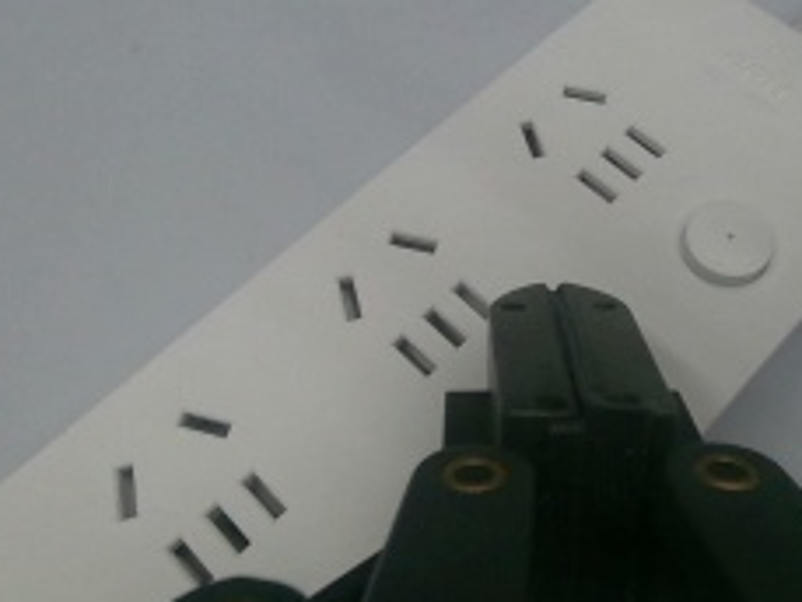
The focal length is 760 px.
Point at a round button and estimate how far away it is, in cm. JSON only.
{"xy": [730, 236], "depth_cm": 12.2}
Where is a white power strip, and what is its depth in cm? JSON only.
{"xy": [677, 166], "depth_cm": 12.9}
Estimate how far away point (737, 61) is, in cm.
13.8
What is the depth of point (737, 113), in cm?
13.3
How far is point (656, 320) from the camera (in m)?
0.117
